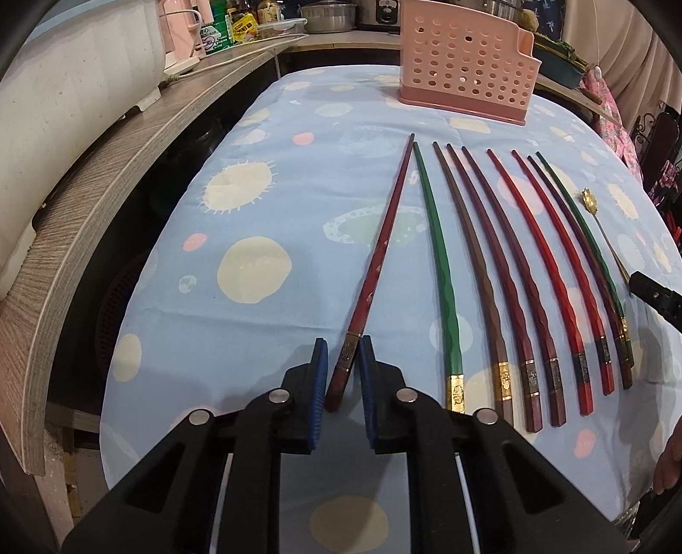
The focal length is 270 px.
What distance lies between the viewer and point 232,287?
0.150m

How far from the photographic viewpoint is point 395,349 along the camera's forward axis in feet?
0.413

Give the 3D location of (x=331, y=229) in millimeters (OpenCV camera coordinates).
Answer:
(-6, -30, 167)

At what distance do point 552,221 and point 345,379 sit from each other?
202mm

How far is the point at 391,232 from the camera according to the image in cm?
16.4

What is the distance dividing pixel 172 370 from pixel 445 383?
148 millimetres

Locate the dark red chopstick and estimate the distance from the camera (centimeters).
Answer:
(376, 273), 14.8 centimeters

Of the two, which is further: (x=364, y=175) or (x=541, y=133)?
(x=541, y=133)

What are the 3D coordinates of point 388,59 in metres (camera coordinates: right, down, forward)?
(0.116, -0.540, 0.483)

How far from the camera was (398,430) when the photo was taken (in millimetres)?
61

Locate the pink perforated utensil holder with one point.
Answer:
(467, 62)

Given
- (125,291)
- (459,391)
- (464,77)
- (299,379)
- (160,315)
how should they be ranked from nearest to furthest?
(299,379) < (459,391) < (160,315) < (464,77) < (125,291)

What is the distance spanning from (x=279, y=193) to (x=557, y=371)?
22.2 cm

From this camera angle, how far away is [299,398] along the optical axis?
0.074 metres

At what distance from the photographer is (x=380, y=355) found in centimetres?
12.5

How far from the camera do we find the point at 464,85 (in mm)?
235

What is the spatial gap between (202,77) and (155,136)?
0.693ft

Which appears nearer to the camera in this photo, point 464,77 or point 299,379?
point 299,379

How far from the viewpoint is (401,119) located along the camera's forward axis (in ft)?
0.808
